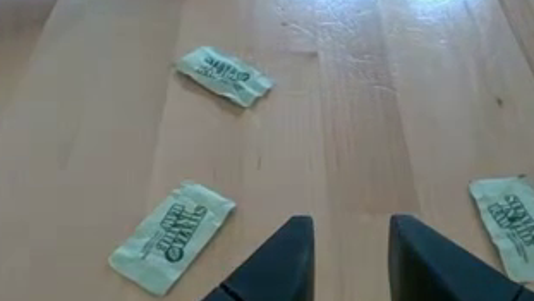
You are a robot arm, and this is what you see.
What's the depth of the small green packet at (151, 258) in this frame? Measure in centimetres. Answer in JSON. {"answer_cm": 27}
How long is it, the small green packet at (151, 258)? Measure in centimetres. Answer in JSON. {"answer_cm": 6}
